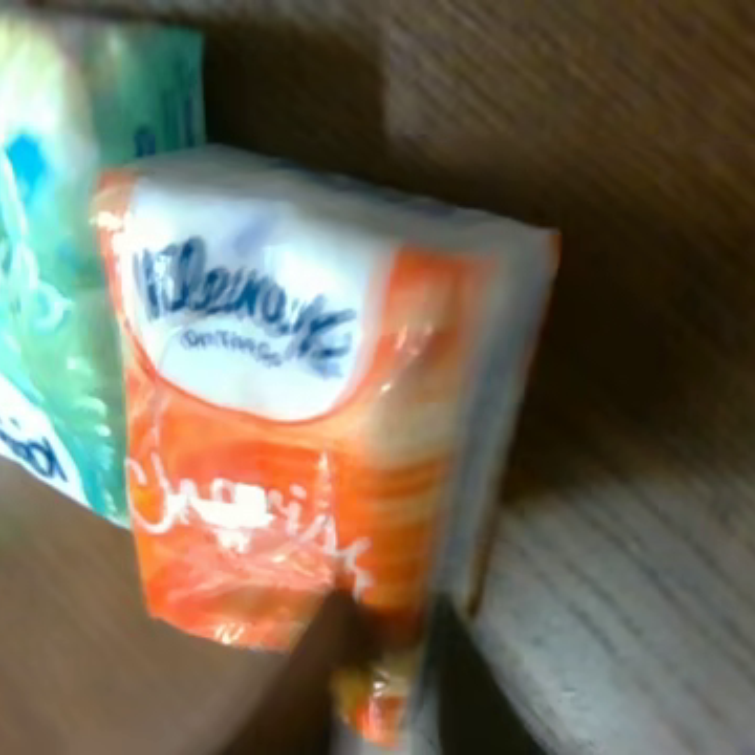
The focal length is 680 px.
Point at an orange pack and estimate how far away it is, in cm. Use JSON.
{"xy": [332, 303], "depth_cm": 7.2}
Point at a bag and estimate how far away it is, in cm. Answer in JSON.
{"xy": [9, 101], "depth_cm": 8.8}
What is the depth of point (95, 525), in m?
0.165
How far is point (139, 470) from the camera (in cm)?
9.4
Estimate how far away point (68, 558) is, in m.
0.177
